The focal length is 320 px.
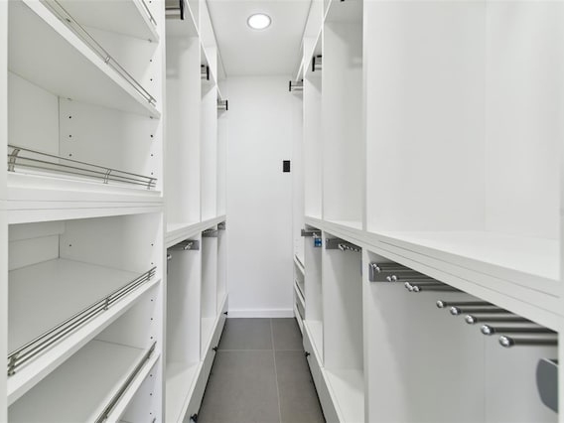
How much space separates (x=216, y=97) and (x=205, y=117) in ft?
0.82

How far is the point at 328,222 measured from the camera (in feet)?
5.25

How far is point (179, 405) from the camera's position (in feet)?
4.40

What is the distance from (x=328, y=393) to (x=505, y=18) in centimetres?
157

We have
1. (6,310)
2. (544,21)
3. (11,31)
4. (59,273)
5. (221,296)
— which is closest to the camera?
(6,310)

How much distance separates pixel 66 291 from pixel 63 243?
310 mm

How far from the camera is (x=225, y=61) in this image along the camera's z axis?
2.87m

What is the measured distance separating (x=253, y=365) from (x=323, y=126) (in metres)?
1.66

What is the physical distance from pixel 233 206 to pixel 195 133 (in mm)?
1473

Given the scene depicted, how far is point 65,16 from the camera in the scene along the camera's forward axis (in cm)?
92

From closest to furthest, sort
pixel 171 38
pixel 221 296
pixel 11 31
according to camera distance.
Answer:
pixel 11 31 < pixel 171 38 < pixel 221 296

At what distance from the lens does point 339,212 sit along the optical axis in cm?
172

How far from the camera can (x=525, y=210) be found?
0.88 meters

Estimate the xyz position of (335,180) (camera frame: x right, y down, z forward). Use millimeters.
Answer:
(288, -170, 1726)

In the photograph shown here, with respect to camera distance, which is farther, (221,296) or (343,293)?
(221,296)

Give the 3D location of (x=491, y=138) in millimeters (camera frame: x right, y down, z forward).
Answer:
(640, -224, 980)

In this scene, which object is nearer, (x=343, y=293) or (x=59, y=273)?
(x=59, y=273)

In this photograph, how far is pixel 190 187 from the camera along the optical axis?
1773mm

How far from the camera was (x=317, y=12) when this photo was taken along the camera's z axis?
1.98 m

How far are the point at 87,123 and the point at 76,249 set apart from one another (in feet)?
1.46

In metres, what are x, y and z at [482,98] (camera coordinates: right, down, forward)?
(0.63, -0.36, 1.01)

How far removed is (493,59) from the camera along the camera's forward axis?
0.97m

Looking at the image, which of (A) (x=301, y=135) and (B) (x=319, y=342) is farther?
(A) (x=301, y=135)
